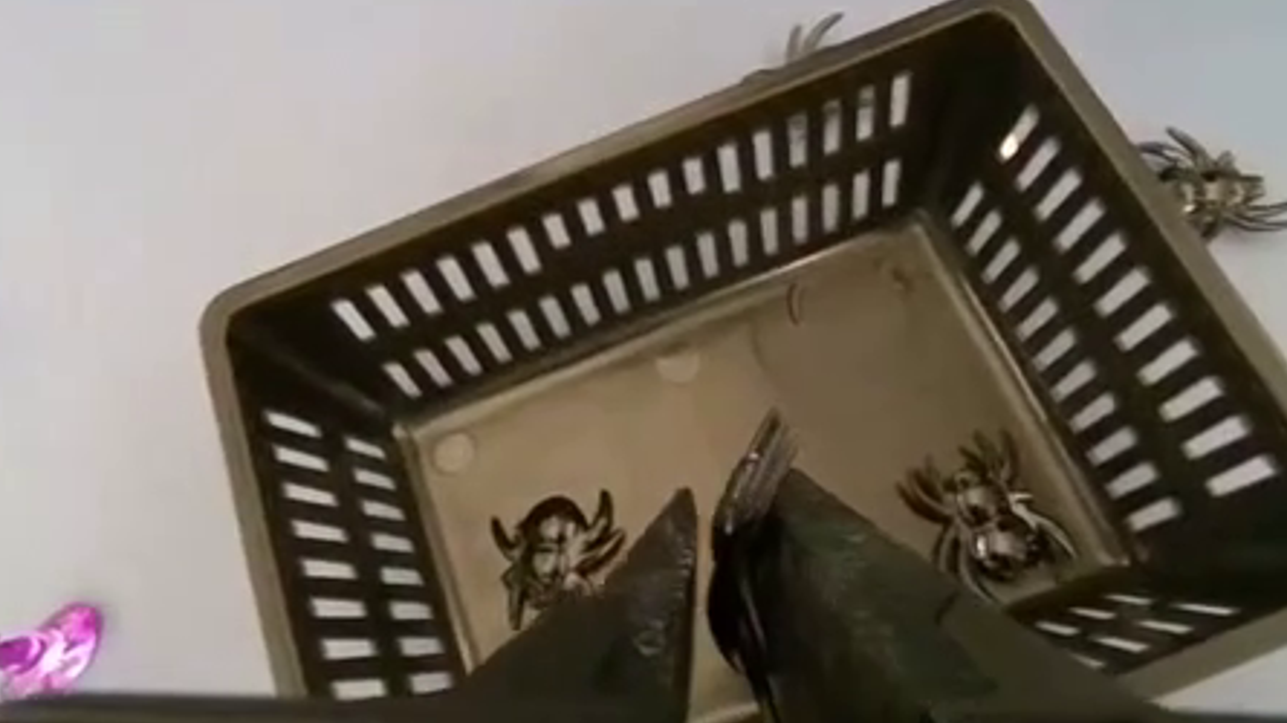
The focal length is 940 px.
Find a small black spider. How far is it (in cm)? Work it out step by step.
Location: (999, 542)
Endpoints: (959, 468), (1017, 578)
Apparent size = √((1017 - 959)² + (578 - 468)²) = 124 px
Actual size ≈ 2.3 cm
Distance from the camera = focal length · actual size / apparent size = 940 · 2.3 / 124 = 17.4 cm
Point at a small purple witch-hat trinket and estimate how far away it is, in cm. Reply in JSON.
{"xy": [41, 657], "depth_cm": 19.5}
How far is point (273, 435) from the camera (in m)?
0.159
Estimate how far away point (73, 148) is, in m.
0.246
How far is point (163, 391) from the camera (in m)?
0.218
